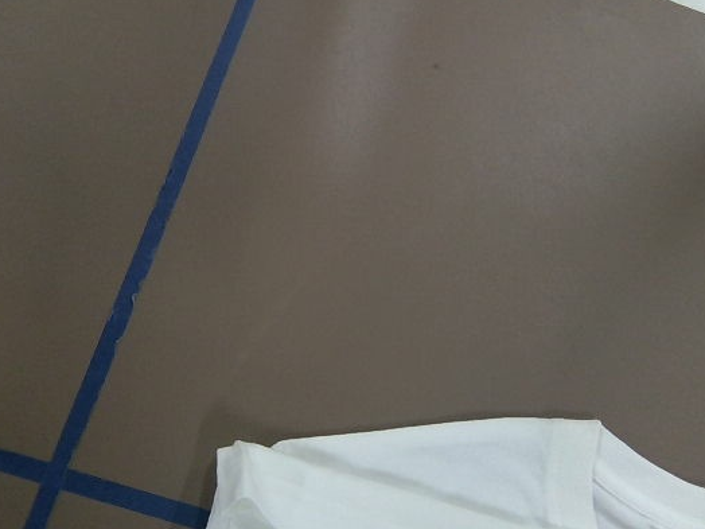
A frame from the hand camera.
(1) Give me the depth of the point at (412, 108). Answer in inches.
Solution: 14.8 inches.
(2) Give me the depth of the point at (470, 377). Answer in inches.
Solution: 13.5 inches.
(3) Give me the depth of the point at (76, 286). Answer in inches.
Solution: 12.2 inches.
